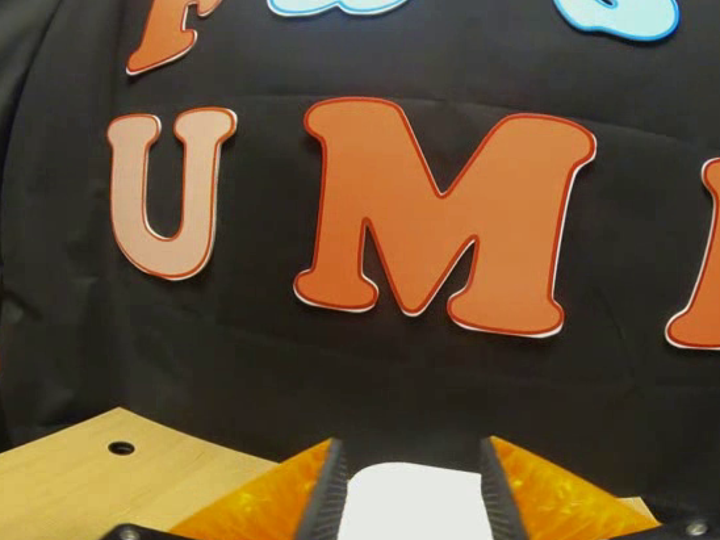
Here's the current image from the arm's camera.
Query: How much distance separates the camera from the point at x=493, y=268?
Result: 44.3 centimeters
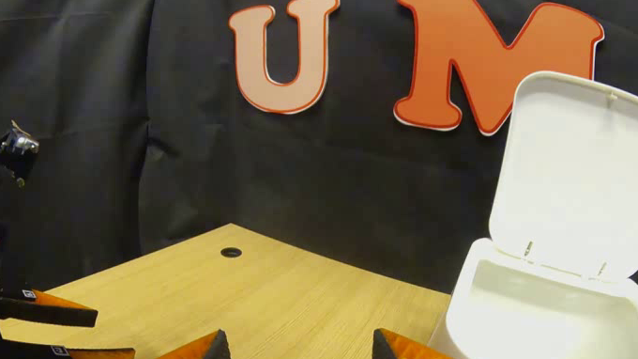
Query: How much distance separates the camera from the point at x=99, y=54?
Result: 57.0 centimeters
